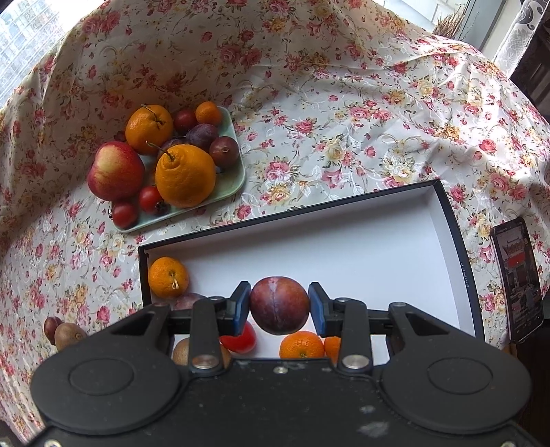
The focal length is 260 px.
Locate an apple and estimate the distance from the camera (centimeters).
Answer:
(115, 170), 23.9 centimeters

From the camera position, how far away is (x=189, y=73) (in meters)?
0.272

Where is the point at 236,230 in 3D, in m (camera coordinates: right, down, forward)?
(-0.045, 0.004, 0.247)

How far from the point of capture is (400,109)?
0.315 m

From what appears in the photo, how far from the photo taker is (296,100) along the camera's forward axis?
1.090 ft

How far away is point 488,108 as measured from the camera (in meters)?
0.266

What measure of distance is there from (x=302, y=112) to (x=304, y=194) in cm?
12.6

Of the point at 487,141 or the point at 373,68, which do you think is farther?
the point at 373,68

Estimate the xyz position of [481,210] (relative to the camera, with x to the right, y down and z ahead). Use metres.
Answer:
(0.262, -0.021, 0.264)

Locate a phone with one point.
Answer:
[517, 278]

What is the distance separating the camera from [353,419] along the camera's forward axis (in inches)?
1.51

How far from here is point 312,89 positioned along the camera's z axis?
335 millimetres

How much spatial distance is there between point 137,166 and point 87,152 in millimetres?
137

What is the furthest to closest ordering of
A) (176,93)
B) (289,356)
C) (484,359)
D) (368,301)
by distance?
(176,93)
(368,301)
(289,356)
(484,359)

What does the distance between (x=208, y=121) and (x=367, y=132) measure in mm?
203

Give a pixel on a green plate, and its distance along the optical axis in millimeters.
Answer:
(230, 182), 294 millimeters

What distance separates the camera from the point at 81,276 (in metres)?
0.267

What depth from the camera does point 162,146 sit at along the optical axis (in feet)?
0.929

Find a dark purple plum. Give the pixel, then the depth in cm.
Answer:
(278, 304), 12.0 cm

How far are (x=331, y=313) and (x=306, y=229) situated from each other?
0.566ft

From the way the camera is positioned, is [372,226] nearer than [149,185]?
Yes
